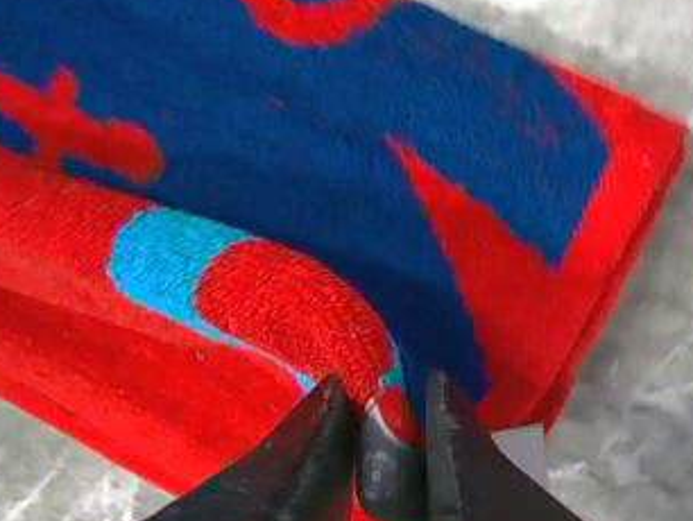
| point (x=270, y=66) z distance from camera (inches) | 7.5 |
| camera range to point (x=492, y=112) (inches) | 6.9 |
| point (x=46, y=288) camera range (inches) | 7.3 |
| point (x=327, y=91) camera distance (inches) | 7.3 |
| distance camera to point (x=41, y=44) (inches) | 8.2 |
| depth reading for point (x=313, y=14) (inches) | 7.3 |
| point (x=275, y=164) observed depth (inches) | 7.6 |
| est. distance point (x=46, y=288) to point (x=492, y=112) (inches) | 3.8 |
